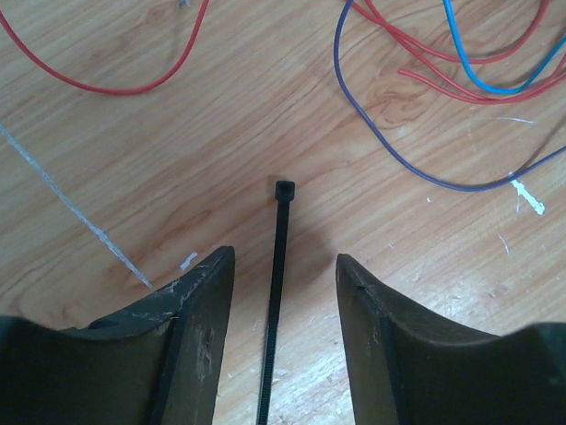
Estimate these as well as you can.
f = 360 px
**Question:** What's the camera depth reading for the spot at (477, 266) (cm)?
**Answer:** 16.6 centimeters

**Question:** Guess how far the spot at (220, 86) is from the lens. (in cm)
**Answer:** 14.8 centimeters

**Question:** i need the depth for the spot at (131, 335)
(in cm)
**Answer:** 6.2 centimeters

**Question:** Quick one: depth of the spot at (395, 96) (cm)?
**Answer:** 15.6 centimeters

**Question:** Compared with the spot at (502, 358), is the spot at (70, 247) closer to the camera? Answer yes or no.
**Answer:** No

